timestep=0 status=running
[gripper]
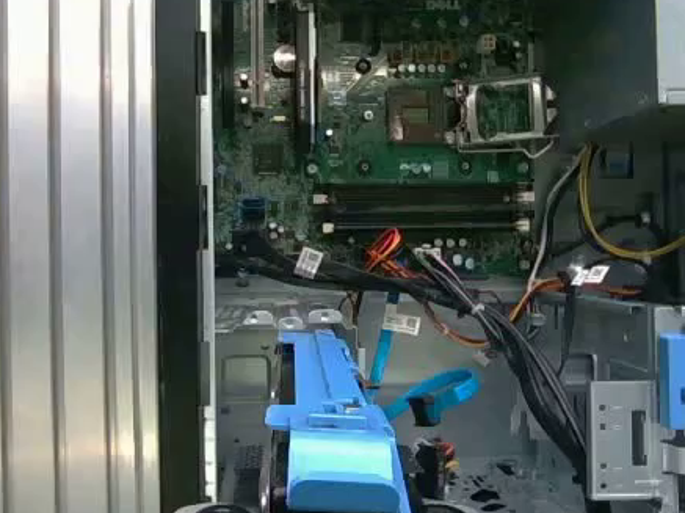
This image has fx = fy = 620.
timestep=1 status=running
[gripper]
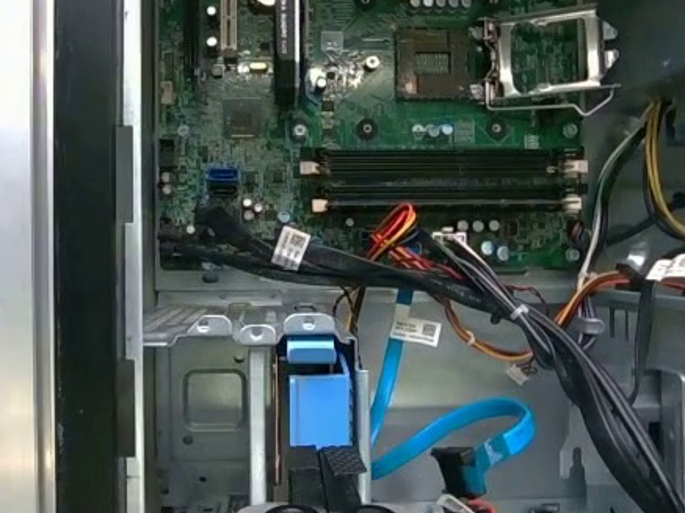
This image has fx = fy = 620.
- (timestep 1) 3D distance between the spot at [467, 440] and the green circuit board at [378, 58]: 0.232 metres
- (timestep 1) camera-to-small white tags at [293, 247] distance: 0.280 metres
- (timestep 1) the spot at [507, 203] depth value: 0.358 metres
